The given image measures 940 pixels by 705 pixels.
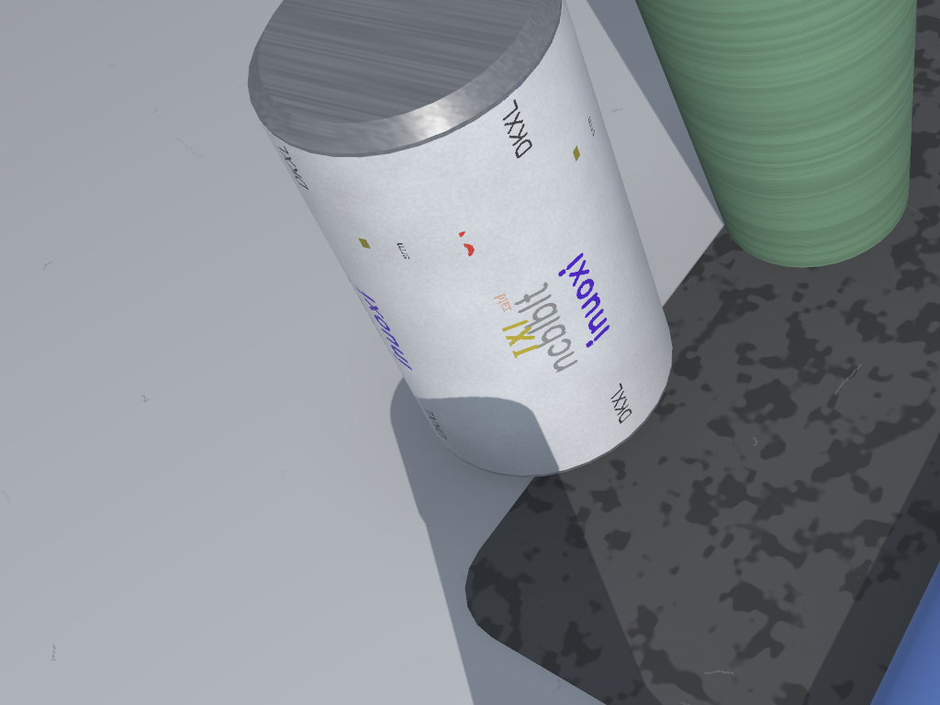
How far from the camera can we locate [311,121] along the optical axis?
0.277m

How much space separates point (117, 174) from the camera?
48.7 cm

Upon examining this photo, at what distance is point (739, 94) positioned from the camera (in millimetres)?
325

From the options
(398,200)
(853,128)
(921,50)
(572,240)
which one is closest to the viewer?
(398,200)

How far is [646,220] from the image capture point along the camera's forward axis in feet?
1.323

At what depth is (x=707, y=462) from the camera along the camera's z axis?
13.76 inches

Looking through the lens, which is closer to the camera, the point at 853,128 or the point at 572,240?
the point at 572,240

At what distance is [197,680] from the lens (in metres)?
0.356

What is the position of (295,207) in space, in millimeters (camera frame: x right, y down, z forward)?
(-54, -45, 450)

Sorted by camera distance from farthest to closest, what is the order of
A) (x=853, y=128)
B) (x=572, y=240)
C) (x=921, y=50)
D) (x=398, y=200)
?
1. (x=921, y=50)
2. (x=853, y=128)
3. (x=572, y=240)
4. (x=398, y=200)

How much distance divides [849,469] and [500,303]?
3.72 inches

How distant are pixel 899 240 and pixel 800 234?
0.028m

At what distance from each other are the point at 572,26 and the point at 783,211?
92 millimetres

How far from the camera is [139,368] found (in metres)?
0.428

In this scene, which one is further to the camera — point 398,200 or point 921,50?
point 921,50

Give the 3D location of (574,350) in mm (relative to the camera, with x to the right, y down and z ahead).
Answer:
(23, -1, 324)

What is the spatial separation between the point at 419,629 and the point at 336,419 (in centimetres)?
7.1

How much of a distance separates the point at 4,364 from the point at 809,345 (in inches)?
9.53

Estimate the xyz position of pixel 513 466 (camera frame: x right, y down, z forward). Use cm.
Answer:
(1.1, 2.8, 35.5)

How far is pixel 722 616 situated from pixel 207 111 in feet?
0.862

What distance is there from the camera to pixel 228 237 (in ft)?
1.480

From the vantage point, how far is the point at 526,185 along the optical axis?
0.941 feet

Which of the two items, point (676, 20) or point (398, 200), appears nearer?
point (398, 200)
